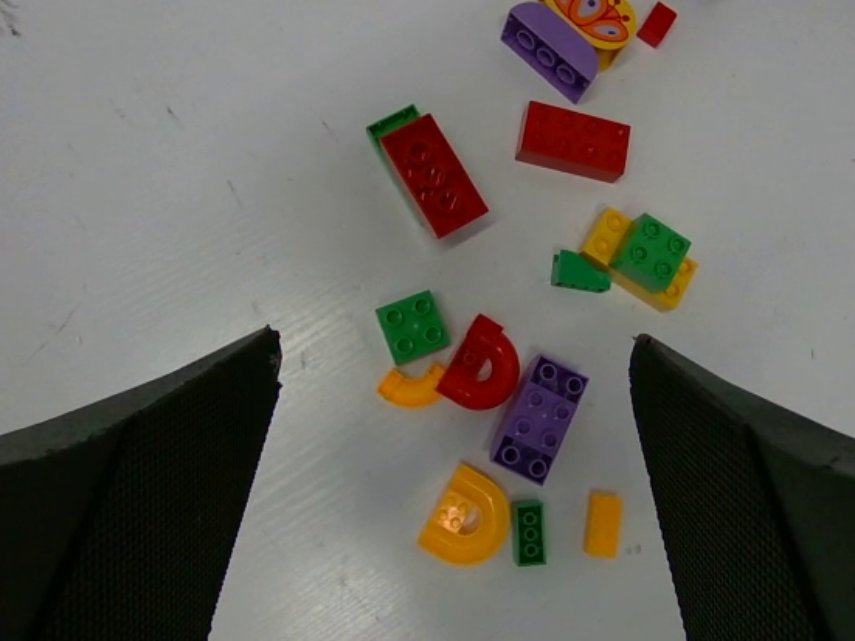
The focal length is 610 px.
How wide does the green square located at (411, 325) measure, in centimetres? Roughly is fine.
3 centimetres
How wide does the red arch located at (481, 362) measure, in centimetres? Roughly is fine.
4 centimetres
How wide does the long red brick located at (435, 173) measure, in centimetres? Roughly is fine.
3 centimetres
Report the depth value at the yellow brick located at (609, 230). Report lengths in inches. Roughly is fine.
14 inches
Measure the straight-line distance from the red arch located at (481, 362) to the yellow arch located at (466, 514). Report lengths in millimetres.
82 millimetres
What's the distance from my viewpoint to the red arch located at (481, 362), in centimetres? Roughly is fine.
33 centimetres
